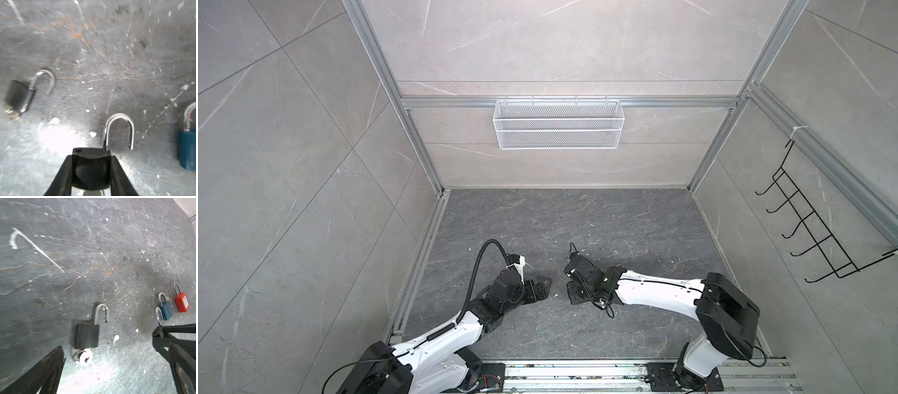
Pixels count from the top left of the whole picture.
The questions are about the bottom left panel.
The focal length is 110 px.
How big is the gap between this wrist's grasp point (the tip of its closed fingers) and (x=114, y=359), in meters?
0.096

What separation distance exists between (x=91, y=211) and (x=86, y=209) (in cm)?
1.0

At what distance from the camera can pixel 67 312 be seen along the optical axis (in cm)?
15.8

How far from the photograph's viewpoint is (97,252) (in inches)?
7.70

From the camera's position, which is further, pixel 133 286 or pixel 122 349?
pixel 133 286

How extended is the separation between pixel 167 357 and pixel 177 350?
0.097 meters

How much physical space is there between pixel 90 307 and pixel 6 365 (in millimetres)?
100

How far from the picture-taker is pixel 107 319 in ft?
0.592

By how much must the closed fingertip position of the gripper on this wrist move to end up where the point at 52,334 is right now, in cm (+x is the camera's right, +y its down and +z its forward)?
(-7.0, -0.3, 5.2)

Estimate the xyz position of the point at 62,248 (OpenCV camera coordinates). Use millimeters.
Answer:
(-49, -66, 169)

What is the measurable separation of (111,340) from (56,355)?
10.5 centimetres

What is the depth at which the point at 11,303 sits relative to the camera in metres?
0.135

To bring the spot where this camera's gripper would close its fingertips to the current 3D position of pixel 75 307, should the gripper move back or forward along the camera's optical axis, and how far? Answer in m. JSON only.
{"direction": "forward", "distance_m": 0.069}

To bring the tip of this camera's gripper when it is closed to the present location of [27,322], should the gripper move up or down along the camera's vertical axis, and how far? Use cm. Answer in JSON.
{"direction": "up", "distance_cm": 2.0}

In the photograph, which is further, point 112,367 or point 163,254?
point 163,254

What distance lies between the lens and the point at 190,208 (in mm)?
521

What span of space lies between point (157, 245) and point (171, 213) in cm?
24.7

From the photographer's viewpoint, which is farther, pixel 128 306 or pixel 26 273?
pixel 128 306

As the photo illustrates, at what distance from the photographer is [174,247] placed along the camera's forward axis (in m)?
0.358

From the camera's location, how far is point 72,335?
6.16 inches

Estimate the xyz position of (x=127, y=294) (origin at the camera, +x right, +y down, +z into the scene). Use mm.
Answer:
(61, -2, 213)

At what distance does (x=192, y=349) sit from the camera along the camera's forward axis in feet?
0.369

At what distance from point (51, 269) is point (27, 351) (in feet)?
0.299

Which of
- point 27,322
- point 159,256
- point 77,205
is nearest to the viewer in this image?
point 27,322

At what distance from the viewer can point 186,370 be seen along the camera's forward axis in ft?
0.209

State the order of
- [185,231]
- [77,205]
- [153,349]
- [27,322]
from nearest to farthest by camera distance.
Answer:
[27,322] → [77,205] → [153,349] → [185,231]

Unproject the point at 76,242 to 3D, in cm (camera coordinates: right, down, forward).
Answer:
(-3.3, -8.0, 18.1)
